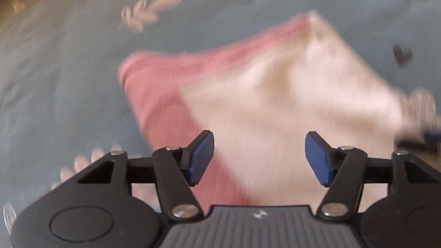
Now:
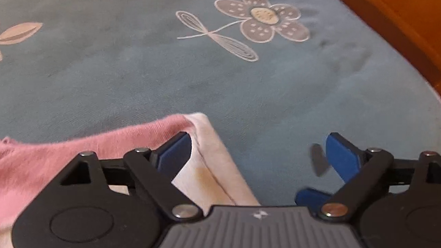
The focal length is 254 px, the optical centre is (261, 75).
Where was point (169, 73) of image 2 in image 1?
[289, 9]
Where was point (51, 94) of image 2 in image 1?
[209, 31]
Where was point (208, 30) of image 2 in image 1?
out of view
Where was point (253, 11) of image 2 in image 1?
out of view
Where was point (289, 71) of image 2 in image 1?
[372, 3]
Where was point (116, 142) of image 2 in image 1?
[269, 40]
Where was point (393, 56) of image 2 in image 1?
out of view
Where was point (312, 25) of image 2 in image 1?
out of view
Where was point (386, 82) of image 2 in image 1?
out of view
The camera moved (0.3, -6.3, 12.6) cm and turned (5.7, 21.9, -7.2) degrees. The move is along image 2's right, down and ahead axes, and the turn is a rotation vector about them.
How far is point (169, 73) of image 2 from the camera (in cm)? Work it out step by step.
In image 1: (289, 9)
Lens distortion: too large to triangulate
Depth ~ 25.3 cm
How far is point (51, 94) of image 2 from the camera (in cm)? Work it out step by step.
In image 1: (209, 31)
Lens distortion: too large to triangulate
Depth ~ 17.3 cm
